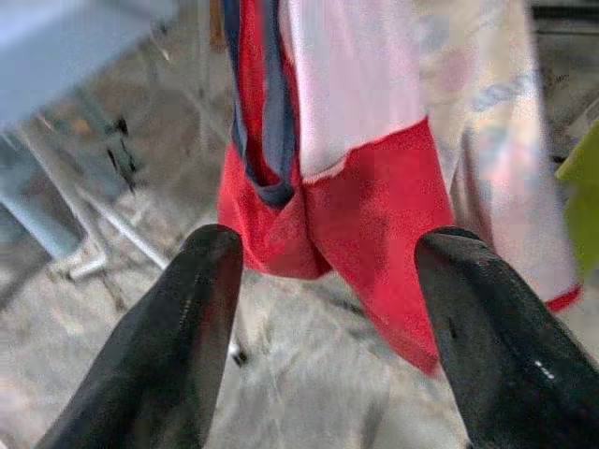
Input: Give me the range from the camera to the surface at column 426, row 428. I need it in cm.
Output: I'd estimate 68.6 centimetres.
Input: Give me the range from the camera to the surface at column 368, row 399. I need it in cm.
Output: I'd estimate 73.0 centimetres.
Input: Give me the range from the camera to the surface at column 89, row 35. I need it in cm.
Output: I'd estimate 26.5 centimetres.
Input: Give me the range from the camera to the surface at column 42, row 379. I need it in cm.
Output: I'd estimate 85.9 centimetres.
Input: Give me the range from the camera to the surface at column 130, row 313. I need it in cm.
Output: I'd estimate 6.3 centimetres.
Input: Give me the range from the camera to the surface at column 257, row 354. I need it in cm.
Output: I'd estimate 81.8 centimetres.
